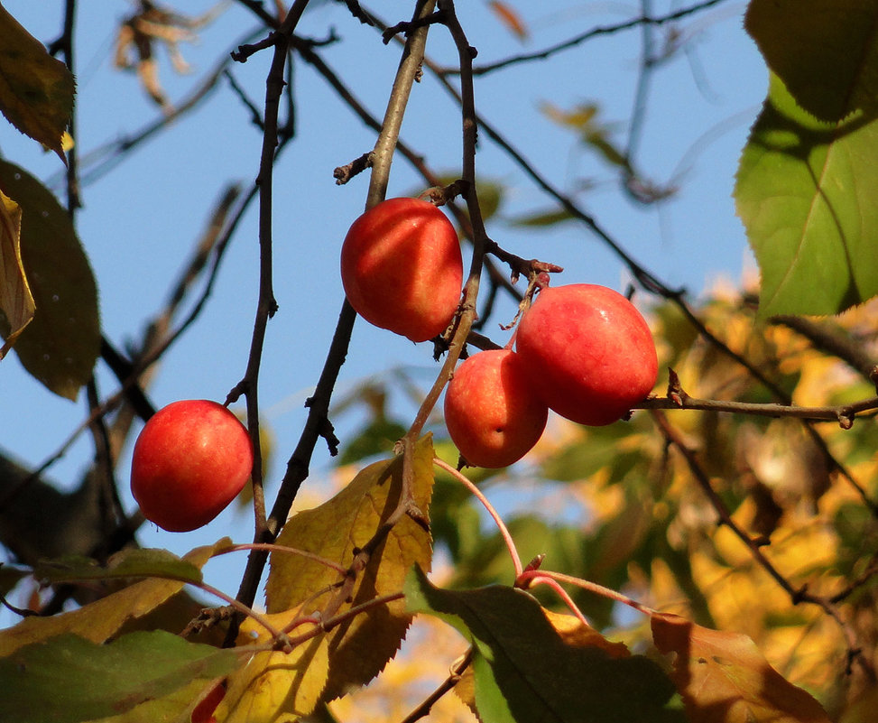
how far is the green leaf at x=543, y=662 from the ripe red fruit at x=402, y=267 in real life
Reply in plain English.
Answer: Straight-line distance, the ripe red fruit at x=402, y=267 to the green leaf at x=543, y=662: 7.6 centimeters.
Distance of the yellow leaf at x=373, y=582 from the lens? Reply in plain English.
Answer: The depth of the yellow leaf at x=373, y=582 is 25.1 centimeters.
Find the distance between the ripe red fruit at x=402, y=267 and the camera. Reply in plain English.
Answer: The estimated depth of the ripe red fruit at x=402, y=267 from the camera is 25.3 centimeters.
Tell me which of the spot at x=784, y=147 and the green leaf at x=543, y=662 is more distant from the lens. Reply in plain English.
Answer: Between the green leaf at x=543, y=662 and the spot at x=784, y=147, the one that lies farther from the camera is the spot at x=784, y=147.
